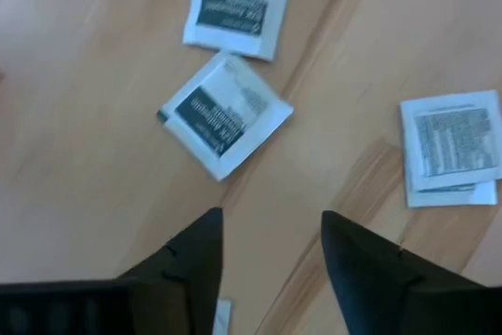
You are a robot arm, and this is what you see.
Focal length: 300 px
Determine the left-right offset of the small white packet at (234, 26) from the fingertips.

0.7 inches left.

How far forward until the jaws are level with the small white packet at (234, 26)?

Something like 3.5 inches.

